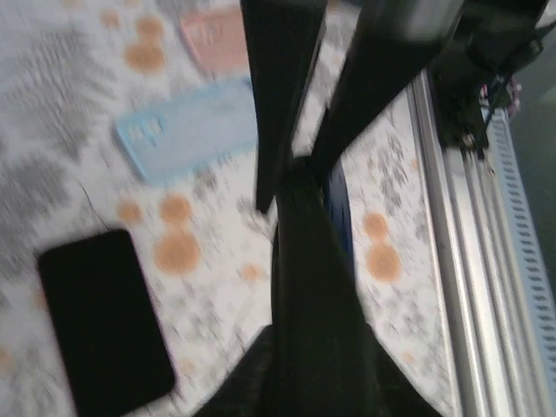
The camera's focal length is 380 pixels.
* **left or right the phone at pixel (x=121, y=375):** left
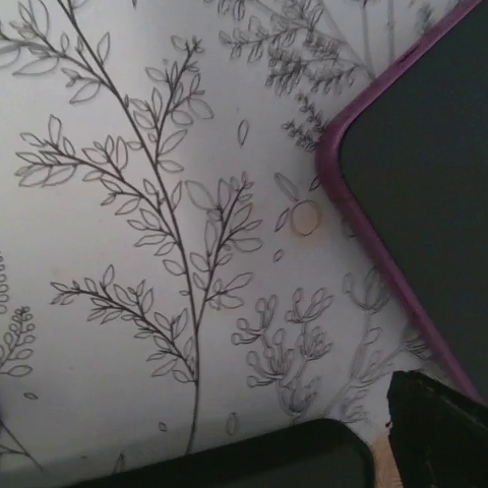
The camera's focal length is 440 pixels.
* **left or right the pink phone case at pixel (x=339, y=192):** right
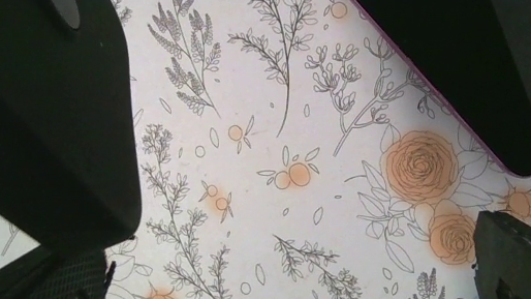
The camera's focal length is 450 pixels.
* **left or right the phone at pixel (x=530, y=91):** right
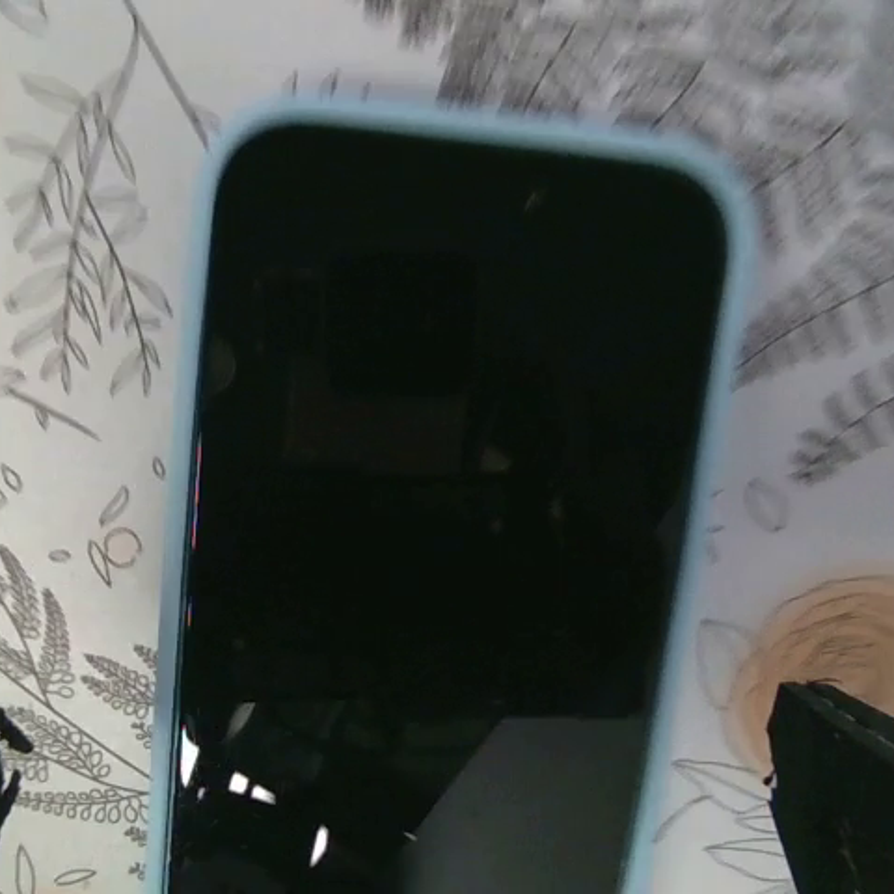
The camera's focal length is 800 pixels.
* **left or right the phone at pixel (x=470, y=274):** right
